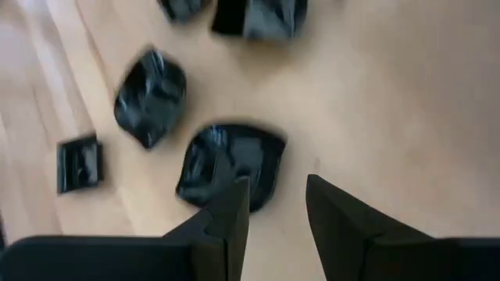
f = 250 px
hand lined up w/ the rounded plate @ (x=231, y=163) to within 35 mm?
no

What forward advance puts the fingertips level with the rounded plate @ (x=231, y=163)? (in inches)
Along where the gripper points, the separation between its tips and the rounded plate @ (x=231, y=163) is 4 in.

